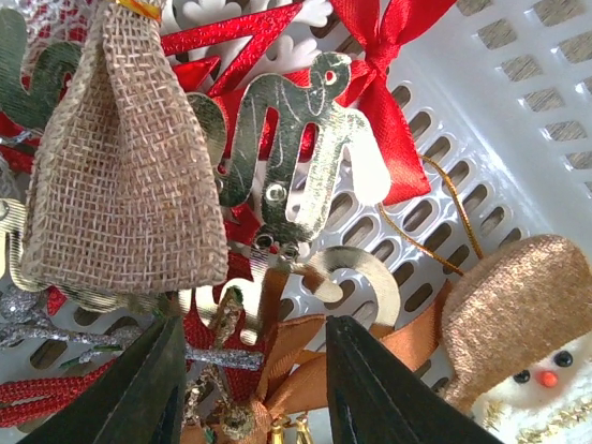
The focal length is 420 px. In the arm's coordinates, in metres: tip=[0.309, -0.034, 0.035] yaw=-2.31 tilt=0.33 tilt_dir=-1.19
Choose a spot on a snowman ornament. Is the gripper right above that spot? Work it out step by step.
Snowman ornament: pixel (543, 403)
Where the gripper would land: (250, 326)
Offset right in the picture: about 0.082 m
Offset up in the picture: about -0.029 m
Picture right, in the arm's axes = (cos(yaw), sin(yaw)) = (cos(-2.31), sin(-2.31)) = (-0.674, -0.739)
Picture up, in the arm's axes = (-sin(yaw), cos(yaw)) = (0.739, -0.674)
Move = offset right * picture right + offset up * picture up = 0.082 * (-0.674, -0.739) + (-0.029) * (0.739, -0.674) = (-0.077, -0.041) m
New position = tip + move = (0.309, -0.034) + (-0.077, -0.041) = (0.232, -0.075) m
Distance to move = sqrt((-0.077)^2 + (-0.041)^2) = 0.087 m
Lined up (within 0.02 m)? 0.087 >= 0.02, so no
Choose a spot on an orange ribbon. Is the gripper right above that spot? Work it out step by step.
Orange ribbon: pixel (283, 393)
Where the gripper would land: (250, 326)
Offset right in the picture: about 0.008 m
Offset up in the picture: about -0.017 m
Picture right, in the arm's axes = (cos(yaw), sin(yaw)) = (cos(-2.31), sin(-2.31)) = (-0.674, -0.739)
Picture up, in the arm's axes = (-sin(yaw), cos(yaw)) = (0.739, -0.674)
Move = offset right * picture right + offset up * picture up = 0.008 * (-0.674, -0.739) + (-0.017) * (0.739, -0.674) = (-0.018, 0.006) m
New position = tip + move = (0.309, -0.034) + (-0.018, 0.006) = (0.291, -0.028) m
Distance to move = sqrt((-0.018)^2 + 0.006^2) = 0.019 m
Lined up (within 0.02 m)? 0.019 < 0.02, so yes
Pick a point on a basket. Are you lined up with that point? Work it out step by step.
Basket: pixel (492, 87)
Where the gripper would land: (250, 326)
Offset right in the picture: about 0.064 m
Offset up in the picture: about 0.058 m
Picture right, in the arm's axes = (cos(yaw), sin(yaw)) = (cos(-2.31), sin(-2.31)) = (-0.674, -0.739)
Picture up, in the arm's axes = (-sin(yaw), cos(yaw)) = (0.739, -0.674)
Move = offset right * picture right + offset up * picture up = 0.064 * (-0.674, -0.739) + 0.058 * (0.739, -0.674) = (0.000, -0.086) m
New position = tip + move = (0.309, -0.034) + (0.000, -0.086) = (0.309, -0.120) m
Distance to move = sqrt(0.000^2 + (-0.086)^2) = 0.086 m
Lined up (within 0.02 m)? 0.086 >= 0.02, so no
